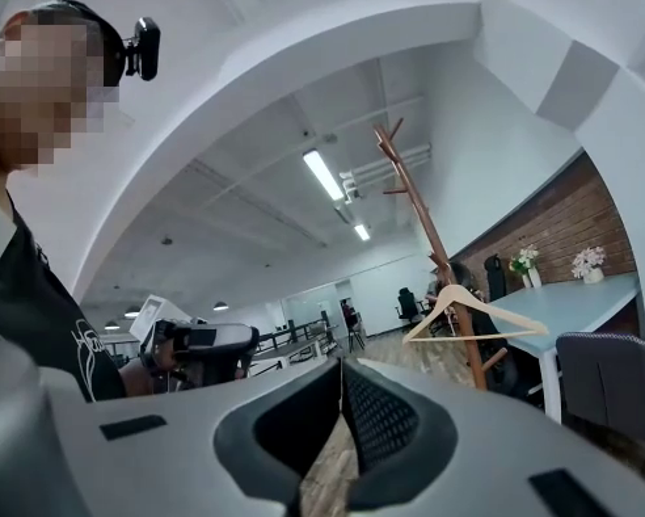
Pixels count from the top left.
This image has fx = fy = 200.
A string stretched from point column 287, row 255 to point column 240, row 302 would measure 7.1 feet.
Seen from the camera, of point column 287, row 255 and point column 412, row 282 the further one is point column 287, row 255.
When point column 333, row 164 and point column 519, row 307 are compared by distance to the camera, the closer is point column 519, row 307.
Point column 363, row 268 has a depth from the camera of 18.4 feet.
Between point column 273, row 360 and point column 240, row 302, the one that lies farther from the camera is point column 240, row 302.
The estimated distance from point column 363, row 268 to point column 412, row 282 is 4.8 feet.
